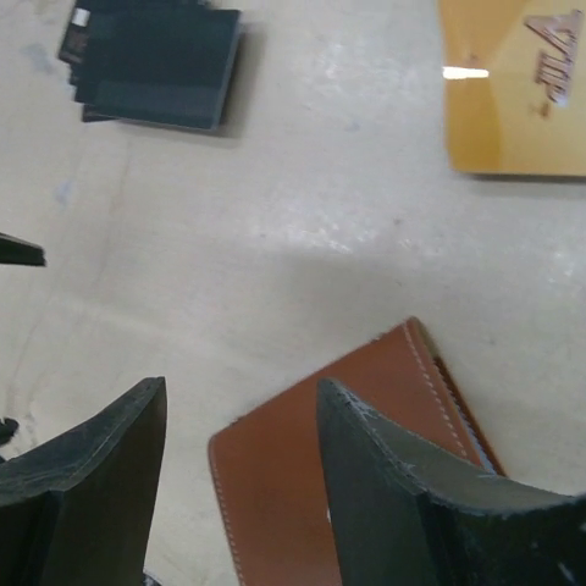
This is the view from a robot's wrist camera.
**Question:** Determine the left-right offset of the gold-orange card from the fingertips.
**Answer:** 98 millimetres to the right to line up with the gold-orange card.

**Question:** Forward gap along the gripper's axis between gripper tips and the gold-orange card?
**Answer:** Roughly 86 millimetres ahead of the tips.

